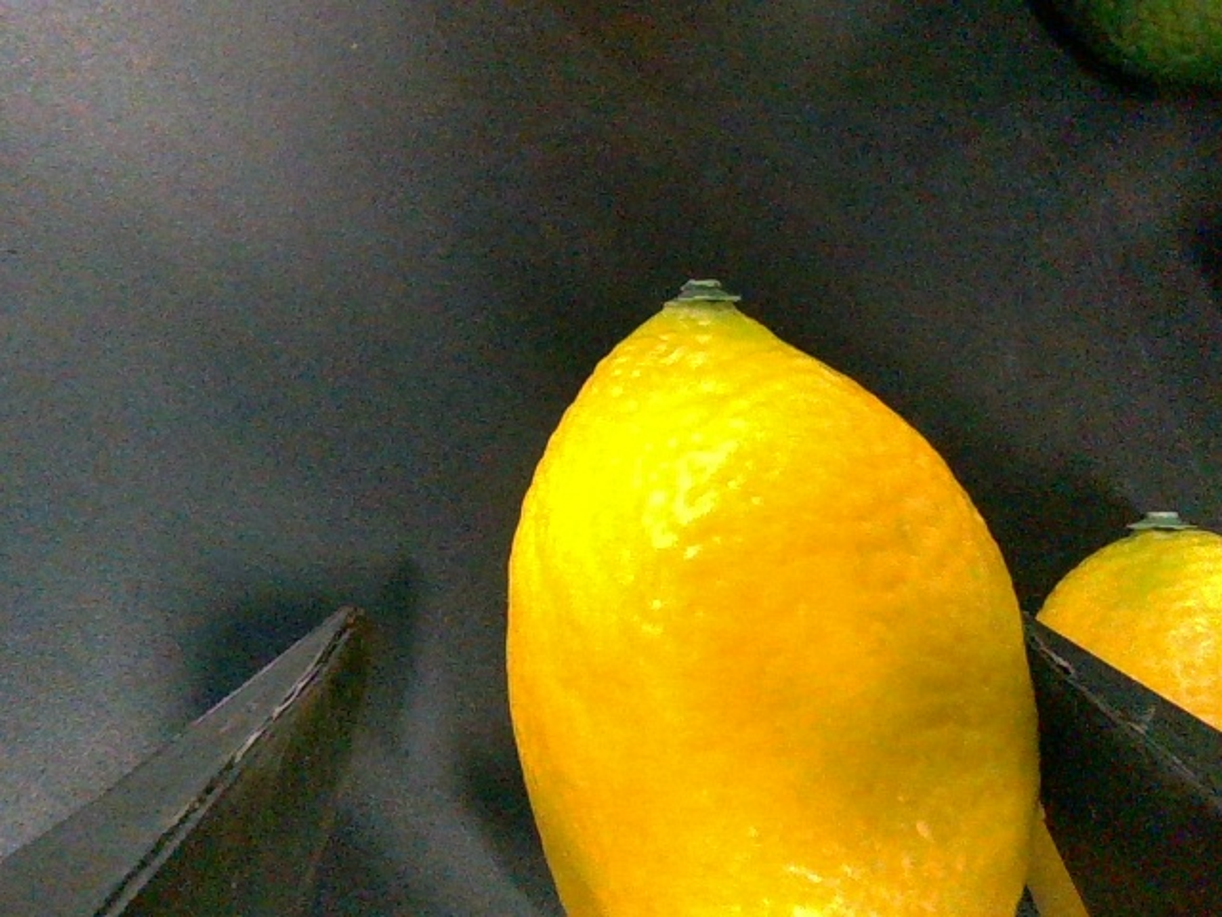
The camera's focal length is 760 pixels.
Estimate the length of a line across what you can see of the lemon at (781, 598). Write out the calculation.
Real size ≈ 5.6 cm
Edges: (510, 598), (1014, 598)
Size in pixels = 1014 − 510 = 504 px
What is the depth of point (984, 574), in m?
0.080
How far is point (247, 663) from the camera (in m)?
0.112
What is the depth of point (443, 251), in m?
0.130
